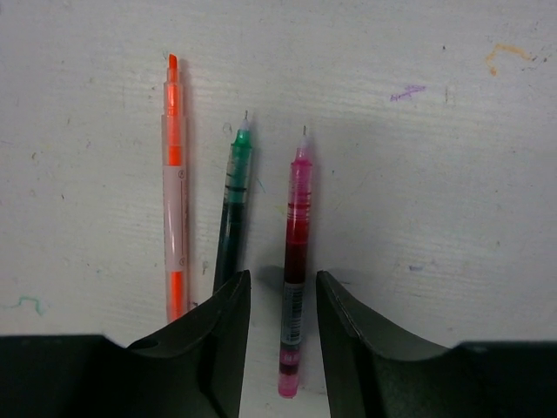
the point at (80, 316) distance from viewpoint	0.181 metres
distance camera to the point at (502, 358)	0.034 metres
nearer to lens (the point at (485, 388) / the point at (19, 74))	The point at (485, 388)
farther from lens, the point at (102, 185) or the point at (518, 288)	The point at (102, 185)
camera range to the point at (161, 233)	0.163 metres
